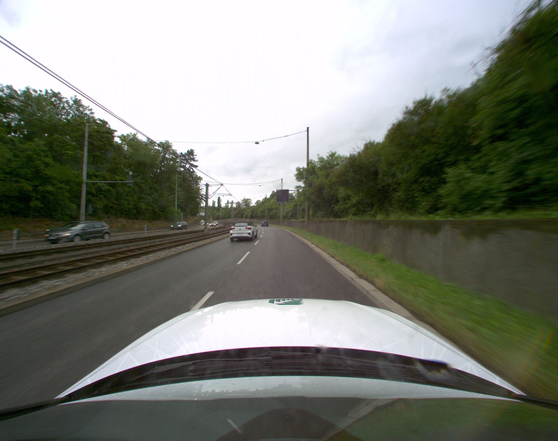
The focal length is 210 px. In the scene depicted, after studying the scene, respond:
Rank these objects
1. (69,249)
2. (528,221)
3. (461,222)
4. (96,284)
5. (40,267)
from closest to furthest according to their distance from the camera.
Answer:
(528,221)
(461,222)
(96,284)
(40,267)
(69,249)

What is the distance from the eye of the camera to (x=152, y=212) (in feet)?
124

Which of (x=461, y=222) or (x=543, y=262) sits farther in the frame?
(x=461, y=222)

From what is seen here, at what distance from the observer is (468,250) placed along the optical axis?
3706mm

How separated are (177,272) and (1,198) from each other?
2194 centimetres

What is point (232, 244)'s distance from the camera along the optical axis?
46.5 feet

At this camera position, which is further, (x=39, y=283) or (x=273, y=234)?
(x=273, y=234)

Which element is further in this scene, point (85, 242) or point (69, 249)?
point (85, 242)

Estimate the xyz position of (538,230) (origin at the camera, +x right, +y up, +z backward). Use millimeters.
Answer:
(3336, -149, -2726)

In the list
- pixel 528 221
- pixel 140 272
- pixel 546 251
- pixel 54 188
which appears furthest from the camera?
pixel 54 188

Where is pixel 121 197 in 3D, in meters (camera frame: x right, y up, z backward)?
(-22.85, 3.00, -29.48)

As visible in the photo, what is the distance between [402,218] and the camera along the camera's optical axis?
6188 millimetres

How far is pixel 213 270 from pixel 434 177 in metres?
8.05

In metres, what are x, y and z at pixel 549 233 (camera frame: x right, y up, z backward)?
(3.32, -0.17, -2.60)

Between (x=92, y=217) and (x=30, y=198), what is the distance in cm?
686

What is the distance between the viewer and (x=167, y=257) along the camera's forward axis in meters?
8.86

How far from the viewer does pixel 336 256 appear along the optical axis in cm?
748

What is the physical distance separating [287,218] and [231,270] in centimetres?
4067

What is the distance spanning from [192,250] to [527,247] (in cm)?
1193

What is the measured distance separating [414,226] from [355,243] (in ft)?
13.0

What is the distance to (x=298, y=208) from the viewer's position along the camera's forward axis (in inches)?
1457

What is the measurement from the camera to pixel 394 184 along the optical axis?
8242 millimetres

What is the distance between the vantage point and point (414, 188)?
787 cm
